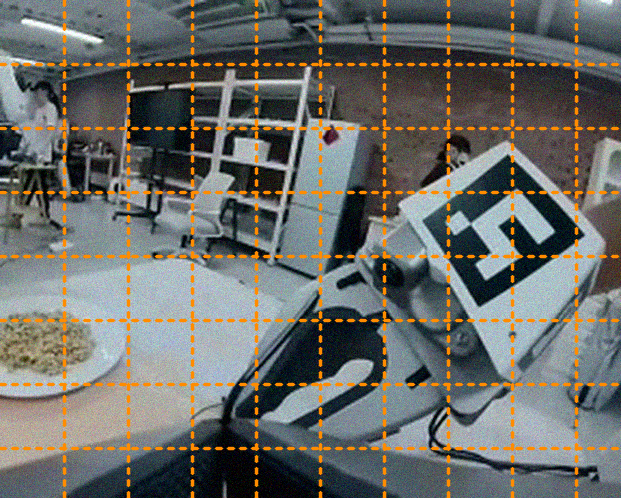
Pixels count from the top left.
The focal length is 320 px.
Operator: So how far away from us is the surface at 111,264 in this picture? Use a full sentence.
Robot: In camera coordinates, the surface at 111,264 has a depth of 2.3 m.
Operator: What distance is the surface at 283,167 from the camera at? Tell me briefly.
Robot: The surface at 283,167 sits 3.3 m from the camera.
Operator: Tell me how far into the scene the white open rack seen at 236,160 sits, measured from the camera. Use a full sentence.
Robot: The estimated depth of the white open rack seen at 236,160 from the camera is 3.5 m.
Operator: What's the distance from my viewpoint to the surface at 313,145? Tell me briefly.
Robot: The camera depth at the surface at 313,145 is 3.1 m.
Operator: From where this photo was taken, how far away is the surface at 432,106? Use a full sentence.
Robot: Seen from the camera, the surface at 432,106 lies at a depth of 3.2 m.
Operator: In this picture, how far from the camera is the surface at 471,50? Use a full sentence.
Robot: Relative to the camera, the surface at 471,50 sits at a depth of 3.0 m.
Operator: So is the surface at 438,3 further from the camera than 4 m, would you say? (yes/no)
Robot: no
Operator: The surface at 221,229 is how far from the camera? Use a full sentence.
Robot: From the lens, the surface at 221,229 is about 2.9 m away.
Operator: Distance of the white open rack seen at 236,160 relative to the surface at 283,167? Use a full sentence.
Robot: distance from the surface at 283,167 to the white open rack seen at 236,160 is roughly 0.6 m
